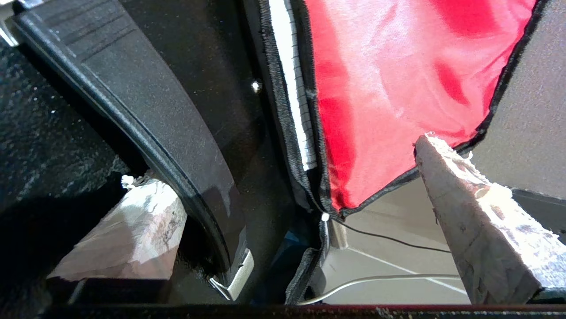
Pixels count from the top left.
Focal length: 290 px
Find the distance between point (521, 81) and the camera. Approximately 25.1 cm.
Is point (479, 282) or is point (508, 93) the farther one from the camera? Point (508, 93), by depth.
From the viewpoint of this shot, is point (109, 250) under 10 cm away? yes
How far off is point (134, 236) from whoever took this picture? Around 7.2 cm.
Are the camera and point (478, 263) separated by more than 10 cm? no
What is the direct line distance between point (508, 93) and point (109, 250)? About 32.8 cm apart.
